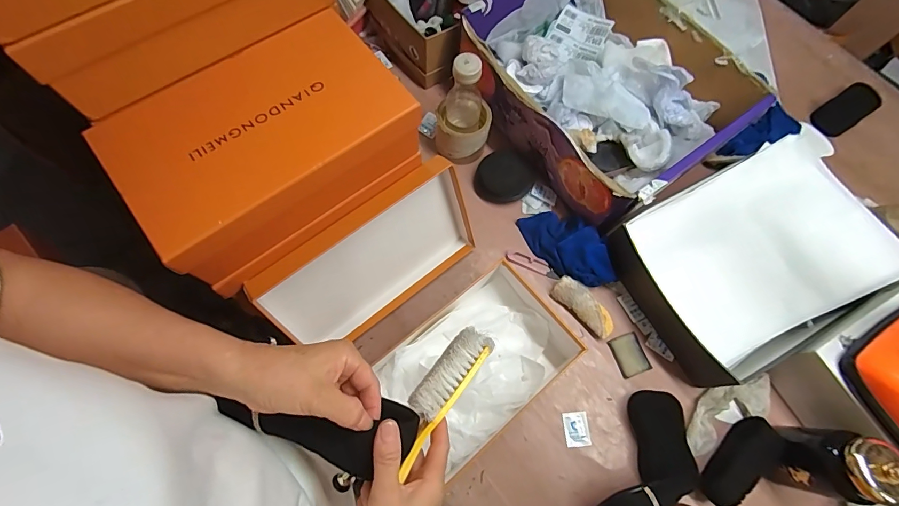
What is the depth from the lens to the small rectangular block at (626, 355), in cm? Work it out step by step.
Opposite edges: (620, 335), (638, 374)
Actual span across the view ~ 6.5 cm
Span in pixels = sqrt((638 - 620)**2 + (374 - 335)**2) = 43 px
Focal length ~ 410 px
Distance from the camera = focal length * actual span / span in pixels = 410 * 6.5 / 43 = 62.0 cm
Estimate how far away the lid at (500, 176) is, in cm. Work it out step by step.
Opposite edges: (472, 179), (535, 179)
Actual span across the view ~ 10.7 cm
Span in pixels = 535 - 472 = 63 px
Distance from the camera = focal length * actual span / span in pixels = 410 * 10.7 / 63 = 69.6 cm
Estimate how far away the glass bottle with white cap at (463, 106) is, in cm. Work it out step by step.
Opposite edges: (468, 52), (461, 159)
Actual span across the view ~ 17.0 cm
Span in pixels = sqrt((468 - 461)**2 + (159 - 52)**2) = 107 px
Distance from the camera = focal length * actual span / span in pixels = 410 * 17.0 / 107 = 65.1 cm
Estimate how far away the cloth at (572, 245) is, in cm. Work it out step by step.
Opposite edges: (533, 215), (613, 282)
Actual span across the view ~ 16.4 cm
Span in pixels = sqrt((613 - 533)**2 + (282 - 215)**2) = 104 px
Distance from the camera = focal length * actual span / span in pixels = 410 * 16.4 / 104 = 64.7 cm
